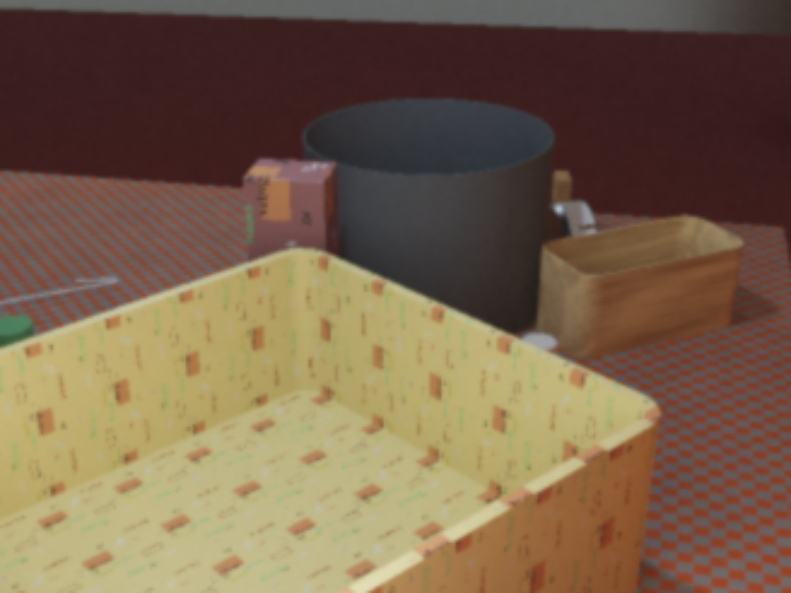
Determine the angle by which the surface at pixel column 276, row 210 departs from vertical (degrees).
0°
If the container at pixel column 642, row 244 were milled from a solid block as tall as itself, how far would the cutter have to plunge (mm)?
79mm
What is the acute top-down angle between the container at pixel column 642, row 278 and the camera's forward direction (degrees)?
65°
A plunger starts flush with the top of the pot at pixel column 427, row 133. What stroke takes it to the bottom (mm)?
164mm
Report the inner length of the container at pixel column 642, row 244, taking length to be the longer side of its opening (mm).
173mm
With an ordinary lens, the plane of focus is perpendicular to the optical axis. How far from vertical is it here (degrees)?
25°
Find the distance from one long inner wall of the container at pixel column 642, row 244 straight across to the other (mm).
82mm
